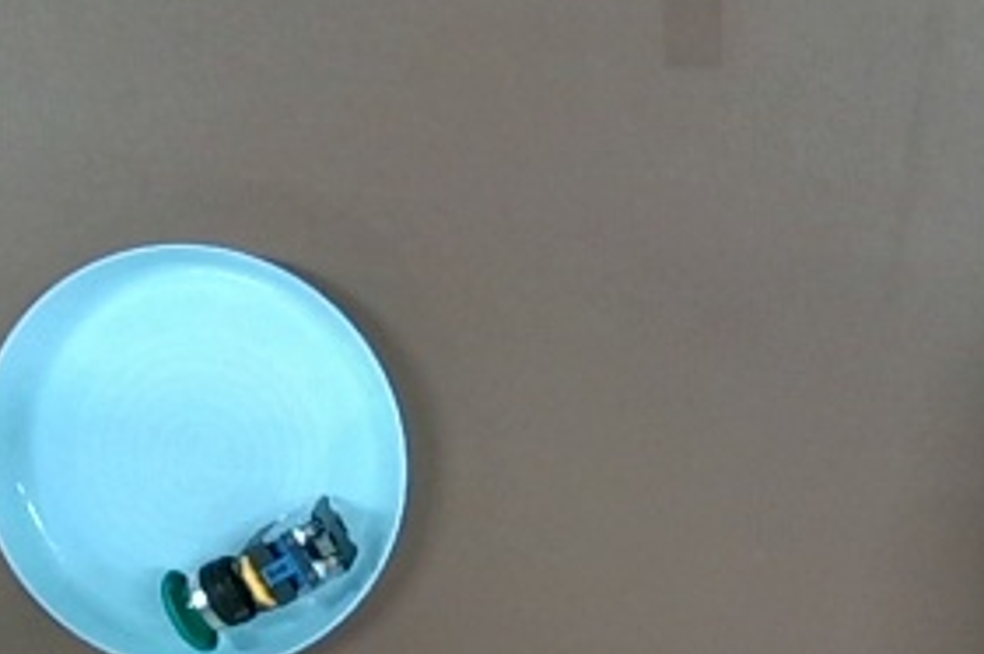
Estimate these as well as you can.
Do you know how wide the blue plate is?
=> around 18.5 cm
